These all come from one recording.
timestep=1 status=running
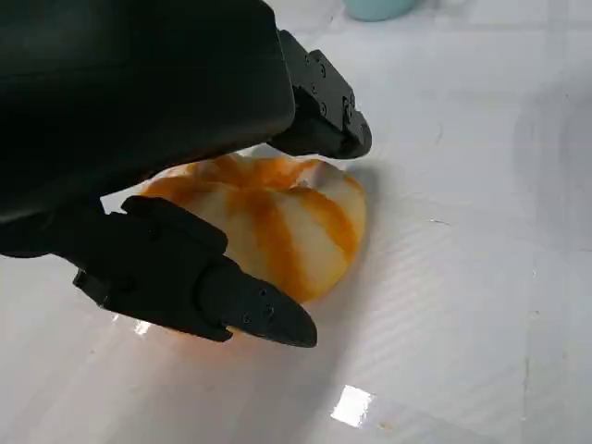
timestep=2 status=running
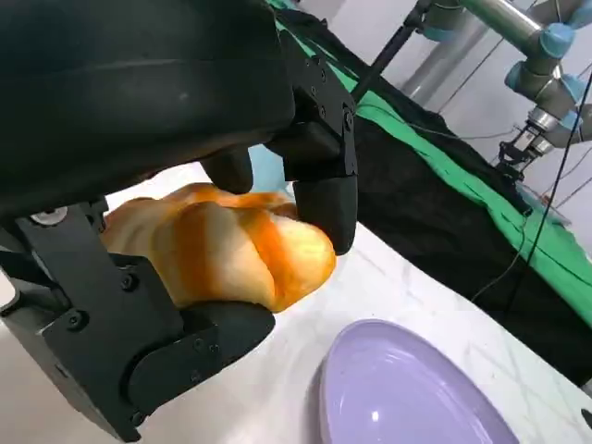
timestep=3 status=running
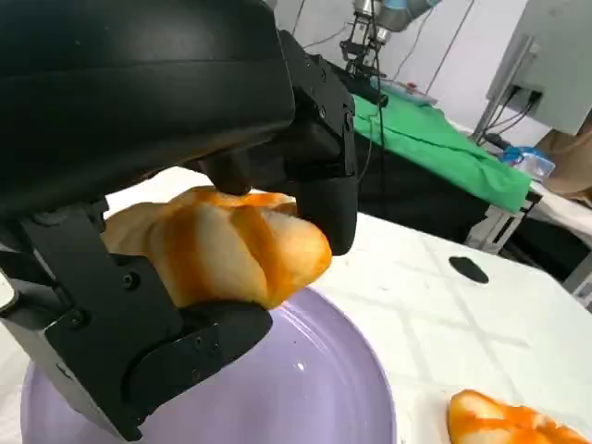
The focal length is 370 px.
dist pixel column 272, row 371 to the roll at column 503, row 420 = 15cm
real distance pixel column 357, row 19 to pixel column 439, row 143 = 50cm
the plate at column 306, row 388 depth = 24cm
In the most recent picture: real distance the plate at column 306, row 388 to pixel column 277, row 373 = 2cm
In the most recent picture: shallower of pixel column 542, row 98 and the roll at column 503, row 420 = the roll at column 503, row 420
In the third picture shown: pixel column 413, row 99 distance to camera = 134cm
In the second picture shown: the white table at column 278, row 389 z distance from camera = 23cm
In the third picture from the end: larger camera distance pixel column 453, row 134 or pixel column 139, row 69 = pixel column 453, row 134
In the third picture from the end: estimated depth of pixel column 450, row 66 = 25cm
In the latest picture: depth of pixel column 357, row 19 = 101cm
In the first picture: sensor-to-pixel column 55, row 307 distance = 19cm
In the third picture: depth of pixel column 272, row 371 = 24cm
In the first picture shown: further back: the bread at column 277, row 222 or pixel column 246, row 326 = the bread at column 277, row 222
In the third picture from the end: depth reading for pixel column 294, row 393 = 14cm
